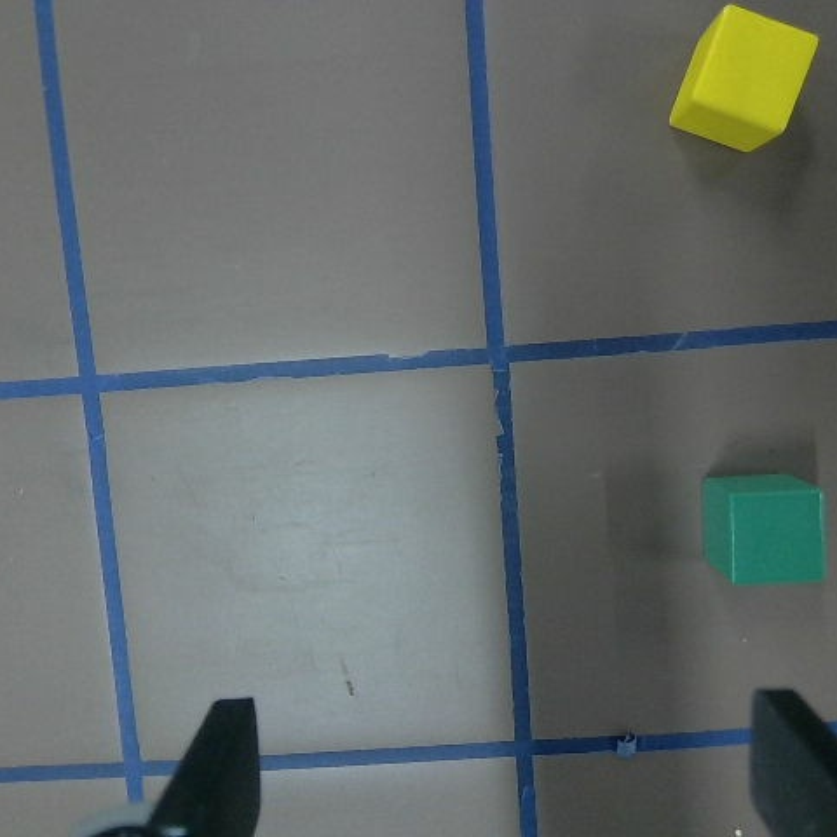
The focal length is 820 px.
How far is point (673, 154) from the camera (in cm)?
44.6
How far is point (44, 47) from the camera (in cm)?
44.4
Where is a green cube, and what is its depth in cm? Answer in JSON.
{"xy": [762, 522], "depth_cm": 42.1}
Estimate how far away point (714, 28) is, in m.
0.404
